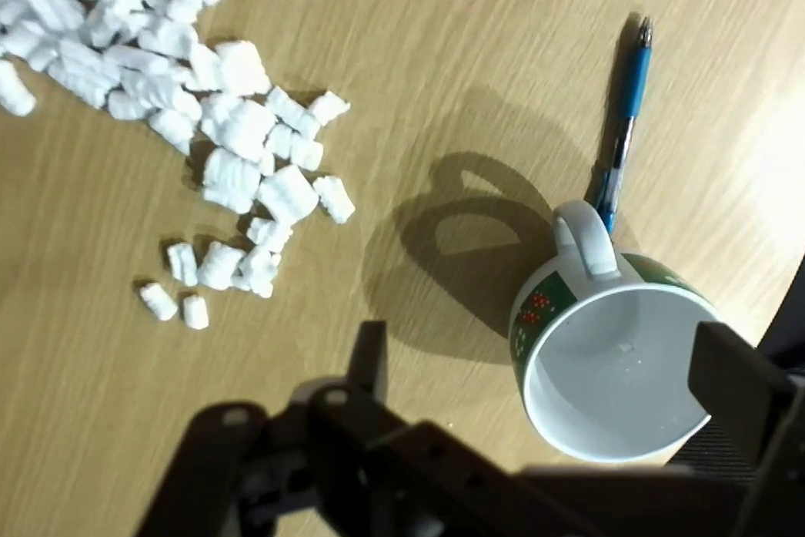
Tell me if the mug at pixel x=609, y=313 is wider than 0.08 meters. Yep
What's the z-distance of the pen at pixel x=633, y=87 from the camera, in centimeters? Roughly 32.5 centimeters
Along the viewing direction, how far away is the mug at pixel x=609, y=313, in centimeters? Roughly 39.0 centimeters
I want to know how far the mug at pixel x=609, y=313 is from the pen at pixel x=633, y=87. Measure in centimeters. Roughly 14.9 centimeters
